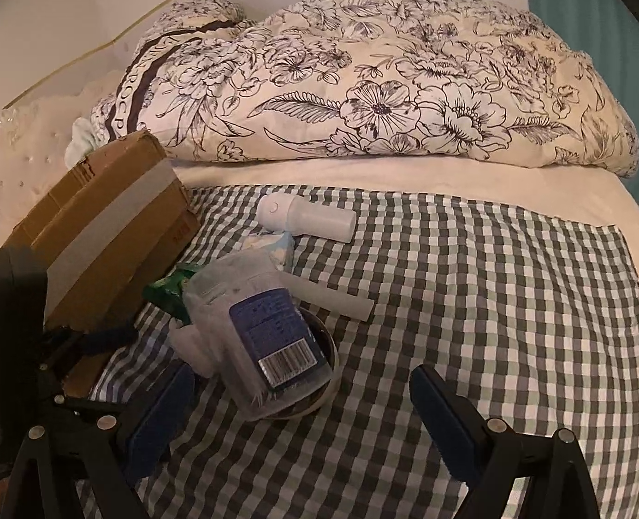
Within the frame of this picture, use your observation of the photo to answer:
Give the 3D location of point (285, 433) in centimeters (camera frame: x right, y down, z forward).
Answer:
(-2.2, 11.9, 16.8)

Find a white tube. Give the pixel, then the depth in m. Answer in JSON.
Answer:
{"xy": [335, 300], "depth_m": 0.228}

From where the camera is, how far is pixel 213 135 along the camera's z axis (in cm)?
40.1

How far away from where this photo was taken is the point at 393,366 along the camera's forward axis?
0.619 feet

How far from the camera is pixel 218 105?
1.261ft

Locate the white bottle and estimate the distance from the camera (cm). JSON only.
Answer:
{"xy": [305, 217], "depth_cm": 27.4}

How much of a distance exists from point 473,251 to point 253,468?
0.813ft

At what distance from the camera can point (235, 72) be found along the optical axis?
0.374 metres

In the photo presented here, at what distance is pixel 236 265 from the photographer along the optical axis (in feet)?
0.503

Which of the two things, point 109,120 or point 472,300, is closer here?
point 472,300

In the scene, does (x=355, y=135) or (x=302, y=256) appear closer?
(x=302, y=256)

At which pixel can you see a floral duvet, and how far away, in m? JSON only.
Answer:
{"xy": [372, 86], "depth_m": 0.328}

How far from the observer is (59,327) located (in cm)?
15.7

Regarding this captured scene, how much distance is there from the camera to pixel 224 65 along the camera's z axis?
1.245 feet

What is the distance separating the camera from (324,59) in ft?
1.128

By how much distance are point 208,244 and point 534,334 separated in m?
0.343

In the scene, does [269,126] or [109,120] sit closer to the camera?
[269,126]

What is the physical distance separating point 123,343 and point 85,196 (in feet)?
0.456

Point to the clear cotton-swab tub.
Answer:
(262, 339)

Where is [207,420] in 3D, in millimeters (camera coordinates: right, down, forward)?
(-85, 122, 180)

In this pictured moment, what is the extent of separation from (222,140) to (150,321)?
0.293m
